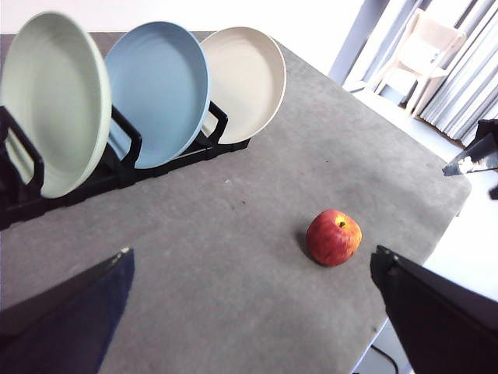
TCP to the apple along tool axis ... 30.1 cm
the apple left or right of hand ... Right
